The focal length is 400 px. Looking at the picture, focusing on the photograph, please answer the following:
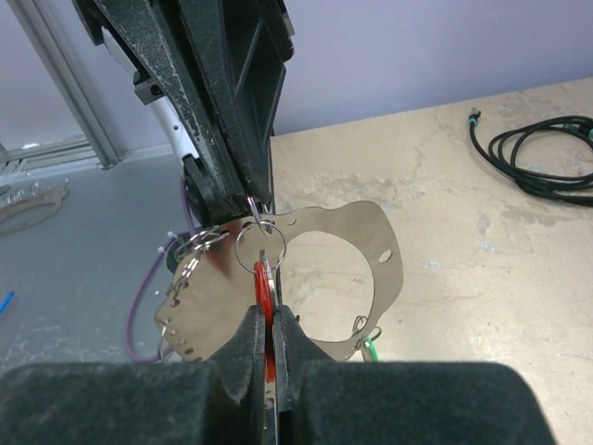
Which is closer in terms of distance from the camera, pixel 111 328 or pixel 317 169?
pixel 111 328

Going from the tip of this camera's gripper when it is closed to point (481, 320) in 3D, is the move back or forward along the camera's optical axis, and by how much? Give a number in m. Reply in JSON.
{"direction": "forward", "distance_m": 0.271}

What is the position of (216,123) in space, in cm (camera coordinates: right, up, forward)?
(-2.7, 3.3, 13.3)

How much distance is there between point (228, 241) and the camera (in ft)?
0.46

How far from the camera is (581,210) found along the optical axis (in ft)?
1.65

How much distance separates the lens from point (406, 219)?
0.54m

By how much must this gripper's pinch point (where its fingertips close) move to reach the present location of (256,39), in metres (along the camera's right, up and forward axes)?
(-0.007, 0.100, 0.011)

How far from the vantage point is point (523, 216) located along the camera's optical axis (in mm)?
509

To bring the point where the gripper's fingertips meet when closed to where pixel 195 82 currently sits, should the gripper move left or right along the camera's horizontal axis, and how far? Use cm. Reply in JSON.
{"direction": "left", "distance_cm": 2.4}

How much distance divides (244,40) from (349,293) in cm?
35.4

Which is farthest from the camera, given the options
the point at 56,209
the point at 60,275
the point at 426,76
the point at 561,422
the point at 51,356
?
the point at 426,76

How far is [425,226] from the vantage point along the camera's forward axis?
520mm

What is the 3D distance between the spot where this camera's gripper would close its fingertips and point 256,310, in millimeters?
18

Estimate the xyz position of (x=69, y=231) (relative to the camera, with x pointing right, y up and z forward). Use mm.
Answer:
(-358, -14, 615)

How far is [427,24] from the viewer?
2.124ft

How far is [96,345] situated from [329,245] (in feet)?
1.01

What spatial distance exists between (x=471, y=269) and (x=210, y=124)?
0.41 meters

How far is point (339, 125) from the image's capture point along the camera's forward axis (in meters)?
0.72

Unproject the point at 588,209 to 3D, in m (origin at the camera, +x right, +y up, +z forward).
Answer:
(0.354, 0.016, 0.502)

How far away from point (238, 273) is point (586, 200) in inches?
20.32

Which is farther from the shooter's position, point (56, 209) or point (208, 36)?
point (56, 209)

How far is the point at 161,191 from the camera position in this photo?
0.66 m

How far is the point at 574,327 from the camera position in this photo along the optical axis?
1.311 ft

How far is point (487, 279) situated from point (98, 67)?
656mm

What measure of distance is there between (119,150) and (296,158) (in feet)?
1.14

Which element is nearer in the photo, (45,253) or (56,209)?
(45,253)

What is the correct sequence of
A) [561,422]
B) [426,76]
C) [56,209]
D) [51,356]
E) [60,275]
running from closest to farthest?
1. [561,422]
2. [51,356]
3. [60,275]
4. [56,209]
5. [426,76]
